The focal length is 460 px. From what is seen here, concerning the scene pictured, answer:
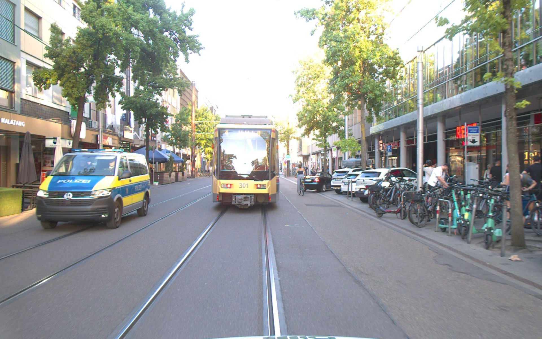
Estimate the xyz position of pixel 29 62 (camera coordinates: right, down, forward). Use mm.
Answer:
(-14734, -5987, 27326)

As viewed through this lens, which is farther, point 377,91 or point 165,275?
point 377,91

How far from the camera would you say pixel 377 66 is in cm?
2349

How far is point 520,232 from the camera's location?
9533 millimetres

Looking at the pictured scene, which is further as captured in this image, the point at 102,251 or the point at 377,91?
the point at 377,91

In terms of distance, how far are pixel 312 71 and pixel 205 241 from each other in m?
29.9

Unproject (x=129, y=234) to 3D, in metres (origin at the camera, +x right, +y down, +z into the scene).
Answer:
(-3.50, 1.54, 10.98)

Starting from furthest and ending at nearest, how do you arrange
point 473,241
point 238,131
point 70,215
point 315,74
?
point 315,74, point 238,131, point 70,215, point 473,241

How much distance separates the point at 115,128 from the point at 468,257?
36.6 meters

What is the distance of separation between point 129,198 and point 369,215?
8247mm

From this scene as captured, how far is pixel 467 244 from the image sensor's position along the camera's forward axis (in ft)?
33.0

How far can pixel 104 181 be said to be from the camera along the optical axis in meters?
11.7

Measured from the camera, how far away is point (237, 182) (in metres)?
15.3

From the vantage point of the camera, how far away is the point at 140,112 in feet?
124

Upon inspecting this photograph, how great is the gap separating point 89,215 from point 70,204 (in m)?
0.53

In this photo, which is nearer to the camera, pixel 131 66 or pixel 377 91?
pixel 377 91

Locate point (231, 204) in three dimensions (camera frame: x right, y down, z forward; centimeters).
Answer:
(-169, 141, 1775)

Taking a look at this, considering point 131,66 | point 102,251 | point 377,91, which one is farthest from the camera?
point 131,66

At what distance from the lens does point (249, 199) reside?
49.6 feet

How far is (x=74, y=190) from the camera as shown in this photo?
11.2m

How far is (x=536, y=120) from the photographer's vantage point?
665 inches

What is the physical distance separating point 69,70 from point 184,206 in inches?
359

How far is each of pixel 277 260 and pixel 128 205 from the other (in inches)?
252
